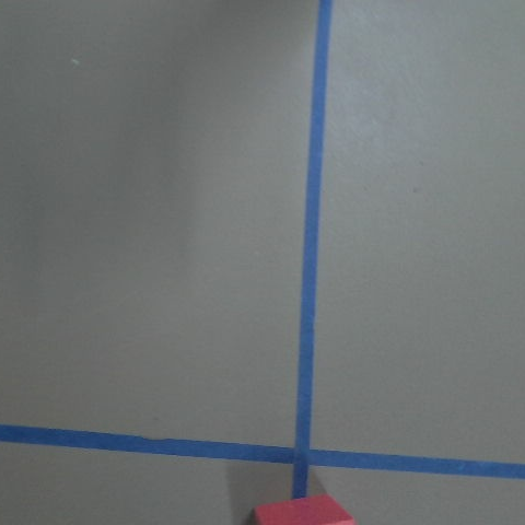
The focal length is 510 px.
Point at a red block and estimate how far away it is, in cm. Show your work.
Position in the image: (317, 509)
Endpoints: (255, 509), (343, 509)
Size in pixels = 343 − 255 = 88 px
Actual size ≈ 5.5 cm
Depth = focal length × actual size / size in pixels = 510 × 5.5 / 88 = 31.9 cm
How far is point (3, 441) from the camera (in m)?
0.309
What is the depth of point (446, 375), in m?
0.347
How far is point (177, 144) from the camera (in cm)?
34.7
